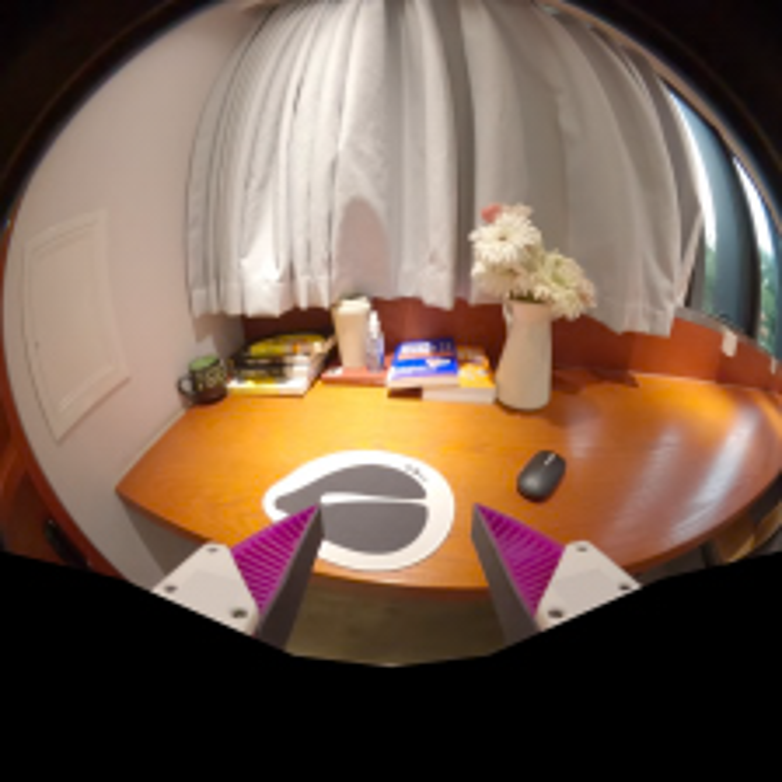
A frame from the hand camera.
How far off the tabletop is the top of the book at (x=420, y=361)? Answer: 6 cm
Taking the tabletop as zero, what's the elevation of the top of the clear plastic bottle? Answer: 14 cm
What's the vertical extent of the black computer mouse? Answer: 3 cm
